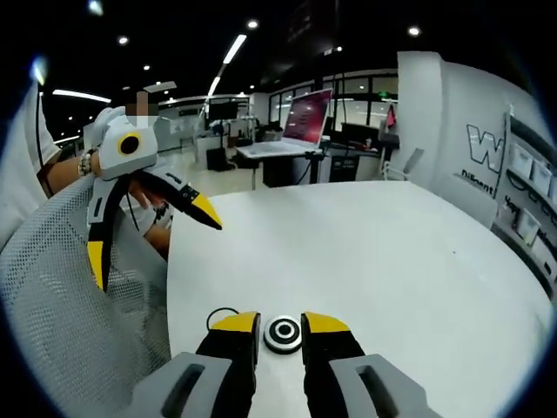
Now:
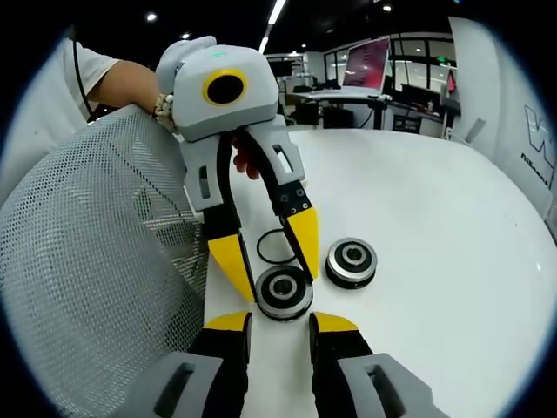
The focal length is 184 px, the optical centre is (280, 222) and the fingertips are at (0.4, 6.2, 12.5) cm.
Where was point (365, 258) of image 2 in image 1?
[294, 331]
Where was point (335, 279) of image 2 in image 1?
[272, 349]
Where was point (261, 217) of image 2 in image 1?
[209, 287]
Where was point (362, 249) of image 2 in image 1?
[291, 324]
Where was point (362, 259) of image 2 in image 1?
[292, 332]
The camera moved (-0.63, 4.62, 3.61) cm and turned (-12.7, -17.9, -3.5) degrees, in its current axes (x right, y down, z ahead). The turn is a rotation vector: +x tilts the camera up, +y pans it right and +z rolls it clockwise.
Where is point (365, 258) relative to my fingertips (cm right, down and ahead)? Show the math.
In image 1: (294, 331)
Lens distortion: too large to triangulate
Depth ≈ 13.3 cm
Right of the camera ≈ 6.6 cm
Down from the camera ≈ 2.8 cm
From the fingertips = (right, down, depth) - fingertips = (6.6, 2.8, 13.3) - (0.4, 6.2, 12.5) = (6.2, -3.4, 0.8) cm
Between the fingers? no
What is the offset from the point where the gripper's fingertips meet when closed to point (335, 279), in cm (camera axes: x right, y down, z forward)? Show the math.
In image 1: (272, 349)
Lens distortion: too large to triangulate
Depth ≈ 13.6 cm
Right of the camera ≈ 4.3 cm
Down from the camera ≈ 4.5 cm
From the fingertips = (right, down, depth) - fingertips = (4.3, 4.5, 13.6) - (0.4, 6.2, 12.5) = (3.9, -1.7, 1.1) cm
Between the fingers? maybe
